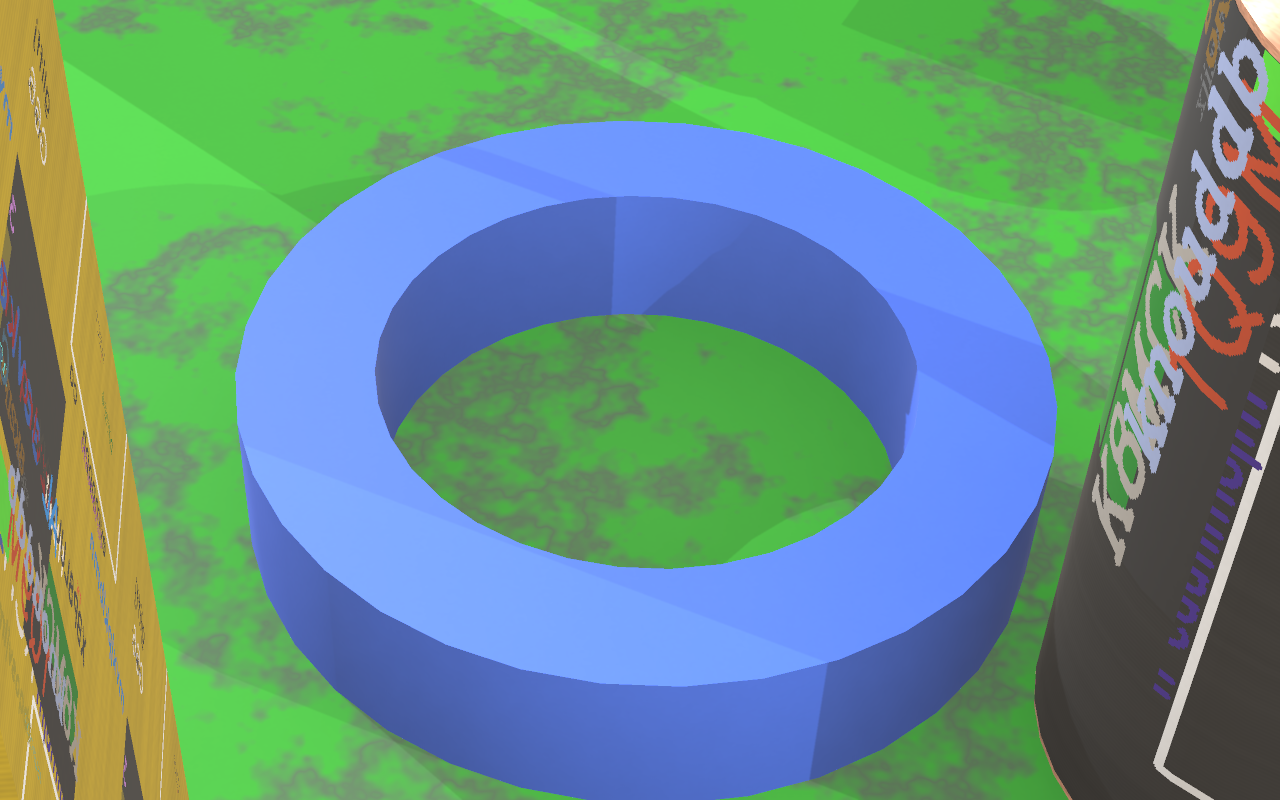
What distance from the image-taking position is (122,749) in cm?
19.5

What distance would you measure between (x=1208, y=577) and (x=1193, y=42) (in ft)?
0.654

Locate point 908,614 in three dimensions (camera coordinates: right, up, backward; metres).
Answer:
(0.034, -0.027, -0.274)

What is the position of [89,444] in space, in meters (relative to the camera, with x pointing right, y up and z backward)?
(-0.046, -0.004, -0.184)

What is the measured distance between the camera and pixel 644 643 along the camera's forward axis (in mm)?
269

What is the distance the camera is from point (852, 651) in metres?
0.270

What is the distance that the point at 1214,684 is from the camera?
0.803 feet

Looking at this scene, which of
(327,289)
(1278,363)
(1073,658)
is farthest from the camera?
(327,289)

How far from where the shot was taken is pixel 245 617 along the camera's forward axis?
0.986 ft

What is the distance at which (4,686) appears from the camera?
0.459ft

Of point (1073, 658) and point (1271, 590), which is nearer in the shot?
point (1271, 590)

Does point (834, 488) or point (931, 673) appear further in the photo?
point (834, 488)

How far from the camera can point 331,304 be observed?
1.023ft

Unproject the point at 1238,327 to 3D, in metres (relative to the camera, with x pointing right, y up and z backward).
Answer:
(0.060, 0.007, -0.219)

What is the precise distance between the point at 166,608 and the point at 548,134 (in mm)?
96

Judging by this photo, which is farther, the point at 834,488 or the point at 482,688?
the point at 834,488

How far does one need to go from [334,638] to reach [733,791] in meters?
0.055

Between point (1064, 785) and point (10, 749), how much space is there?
0.170 m

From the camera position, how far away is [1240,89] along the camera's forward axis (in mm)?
209

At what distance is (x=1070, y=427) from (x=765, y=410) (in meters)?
0.047

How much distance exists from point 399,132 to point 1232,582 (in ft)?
0.632

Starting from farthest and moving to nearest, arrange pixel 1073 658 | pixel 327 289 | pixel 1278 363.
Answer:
pixel 327 289, pixel 1073 658, pixel 1278 363

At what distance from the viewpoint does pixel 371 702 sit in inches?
11.28
